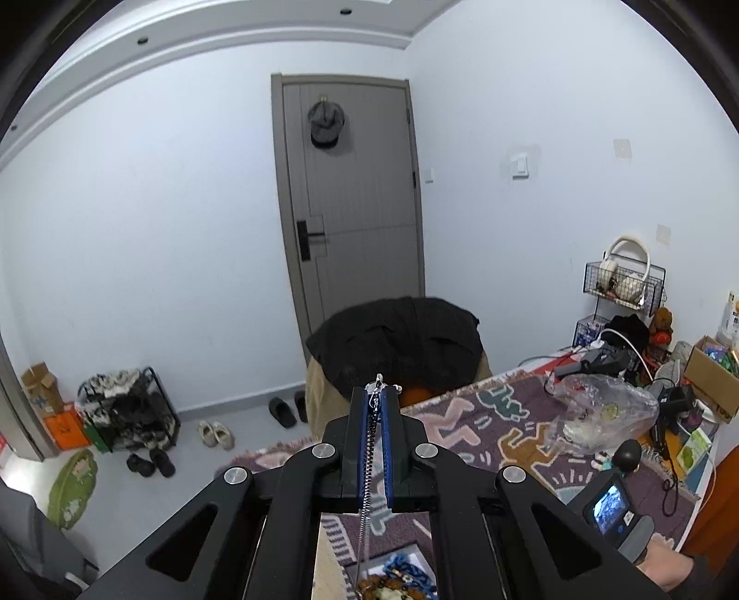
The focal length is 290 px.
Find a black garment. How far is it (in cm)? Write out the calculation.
Location: (424, 342)
Opposite edges: (310, 352), (480, 341)
Size in the image = √((480 - 310)² + (352 - 341)²) = 170 px
True size ≈ 47.0 cm
Distance = focal length · true size / size in the image = 290 · 47.0 / 170 = 80.2 cm
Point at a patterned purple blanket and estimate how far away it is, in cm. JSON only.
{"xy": [493, 423], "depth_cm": 53.7}
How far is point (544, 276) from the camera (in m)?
0.99
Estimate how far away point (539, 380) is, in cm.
62.4
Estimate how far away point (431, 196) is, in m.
1.59
